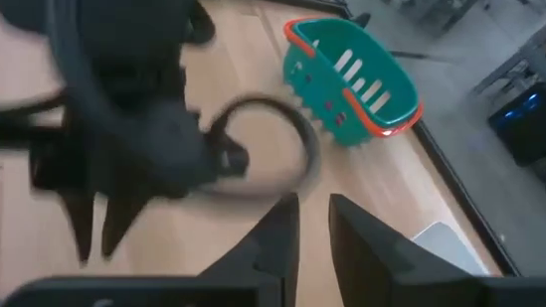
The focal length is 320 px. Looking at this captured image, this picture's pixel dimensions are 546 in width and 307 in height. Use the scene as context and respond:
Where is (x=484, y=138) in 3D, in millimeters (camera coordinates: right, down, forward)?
(1740, -123, 2554)

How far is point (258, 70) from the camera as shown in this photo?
0.543 meters

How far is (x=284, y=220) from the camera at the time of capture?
0.260 feet

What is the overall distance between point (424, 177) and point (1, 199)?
57.4 centimetres

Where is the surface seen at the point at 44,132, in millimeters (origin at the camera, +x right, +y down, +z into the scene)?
(-124, -11, 180)

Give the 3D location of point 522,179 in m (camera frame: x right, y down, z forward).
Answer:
(1.972, 0.204, 2.434)

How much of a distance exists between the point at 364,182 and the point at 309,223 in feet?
0.433

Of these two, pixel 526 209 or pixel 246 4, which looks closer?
pixel 246 4

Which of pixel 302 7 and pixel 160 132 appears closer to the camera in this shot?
pixel 160 132

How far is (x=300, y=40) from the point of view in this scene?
46.6 cm

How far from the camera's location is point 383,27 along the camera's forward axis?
2.941 m

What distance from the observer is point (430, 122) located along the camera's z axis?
2.340 meters

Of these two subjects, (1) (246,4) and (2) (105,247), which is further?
(1) (246,4)

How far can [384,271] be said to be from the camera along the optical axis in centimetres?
6.1

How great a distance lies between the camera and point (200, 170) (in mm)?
168

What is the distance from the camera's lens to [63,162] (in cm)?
18.4

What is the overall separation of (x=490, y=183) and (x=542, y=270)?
0.617 metres

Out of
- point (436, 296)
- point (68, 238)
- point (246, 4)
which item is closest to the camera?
point (436, 296)

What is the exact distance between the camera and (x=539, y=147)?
2.433 m

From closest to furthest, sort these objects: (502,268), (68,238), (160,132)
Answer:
(160,132), (68,238), (502,268)

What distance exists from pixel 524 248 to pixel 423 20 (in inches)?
99.23

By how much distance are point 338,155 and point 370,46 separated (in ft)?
0.685

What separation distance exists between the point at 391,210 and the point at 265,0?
49.1cm
